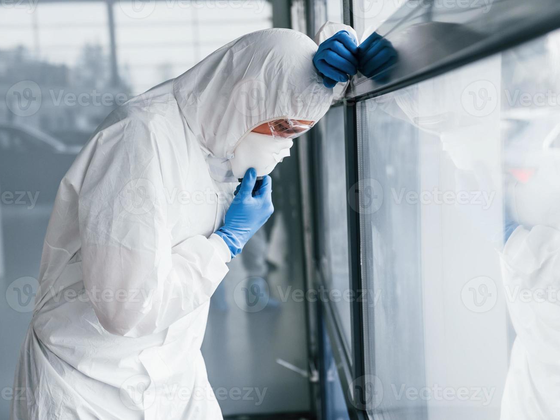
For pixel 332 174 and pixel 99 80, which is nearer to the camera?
pixel 332 174

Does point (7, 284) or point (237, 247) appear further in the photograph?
point (7, 284)

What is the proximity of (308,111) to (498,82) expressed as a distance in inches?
24.2

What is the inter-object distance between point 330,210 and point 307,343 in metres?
1.07

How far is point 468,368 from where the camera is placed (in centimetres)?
66

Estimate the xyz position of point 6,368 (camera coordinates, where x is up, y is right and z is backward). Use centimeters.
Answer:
(-84, -145, -259)

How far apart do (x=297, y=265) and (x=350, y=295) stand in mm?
1478

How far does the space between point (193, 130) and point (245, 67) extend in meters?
0.19

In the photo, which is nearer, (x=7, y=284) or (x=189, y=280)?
(x=189, y=280)

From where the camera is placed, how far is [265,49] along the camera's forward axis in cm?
105

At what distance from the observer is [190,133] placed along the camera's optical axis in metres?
1.13

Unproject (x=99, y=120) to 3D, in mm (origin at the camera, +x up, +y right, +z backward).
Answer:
(469, -949, -2565)

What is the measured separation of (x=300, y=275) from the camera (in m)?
2.75

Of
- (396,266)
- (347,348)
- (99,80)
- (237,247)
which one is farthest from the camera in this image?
(99,80)

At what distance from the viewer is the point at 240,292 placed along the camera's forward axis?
2.71 metres

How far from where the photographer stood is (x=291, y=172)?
8.75 feet

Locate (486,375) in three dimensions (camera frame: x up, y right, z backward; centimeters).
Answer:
(-20, 25, -59)

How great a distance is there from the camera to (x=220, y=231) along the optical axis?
47.8 inches

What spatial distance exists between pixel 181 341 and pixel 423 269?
64 cm

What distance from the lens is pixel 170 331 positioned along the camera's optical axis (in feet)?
3.74

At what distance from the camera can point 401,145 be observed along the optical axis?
90cm

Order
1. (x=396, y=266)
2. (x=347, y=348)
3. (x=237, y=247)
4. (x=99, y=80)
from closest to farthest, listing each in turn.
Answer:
(x=396, y=266) → (x=237, y=247) → (x=347, y=348) → (x=99, y=80)

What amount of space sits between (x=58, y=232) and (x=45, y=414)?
41cm
